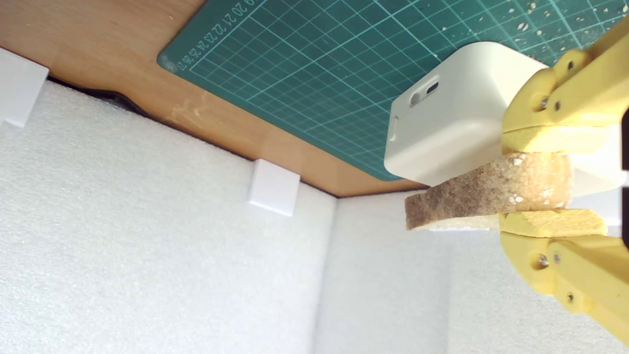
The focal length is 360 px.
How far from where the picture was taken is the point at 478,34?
0.747 feet

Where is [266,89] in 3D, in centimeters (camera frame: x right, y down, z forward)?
(-3.5, -9.1, 34.0)

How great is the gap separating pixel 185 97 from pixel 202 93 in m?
0.03

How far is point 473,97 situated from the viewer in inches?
8.79

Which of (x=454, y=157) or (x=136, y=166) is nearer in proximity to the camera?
(x=454, y=157)

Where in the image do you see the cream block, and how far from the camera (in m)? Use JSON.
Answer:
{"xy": [452, 123], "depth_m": 0.232}

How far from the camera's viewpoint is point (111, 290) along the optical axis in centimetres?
40.4

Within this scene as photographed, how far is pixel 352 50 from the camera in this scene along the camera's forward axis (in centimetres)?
26.5

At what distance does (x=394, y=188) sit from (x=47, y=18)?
44.6cm

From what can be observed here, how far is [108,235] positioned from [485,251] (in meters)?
0.42

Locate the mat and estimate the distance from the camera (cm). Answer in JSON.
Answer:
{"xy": [319, 59], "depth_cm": 28.1}

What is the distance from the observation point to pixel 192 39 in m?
0.29

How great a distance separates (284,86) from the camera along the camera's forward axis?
32.8 cm

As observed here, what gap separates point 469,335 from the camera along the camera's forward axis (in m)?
0.39

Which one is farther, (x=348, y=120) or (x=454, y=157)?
(x=348, y=120)

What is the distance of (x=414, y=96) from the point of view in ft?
0.94

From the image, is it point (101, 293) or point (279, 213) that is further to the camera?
point (279, 213)

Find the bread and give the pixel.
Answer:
[471,193]

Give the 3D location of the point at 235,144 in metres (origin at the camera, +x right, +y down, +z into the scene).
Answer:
(-0.095, -0.058, 0.497)

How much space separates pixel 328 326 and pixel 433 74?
16.26 inches
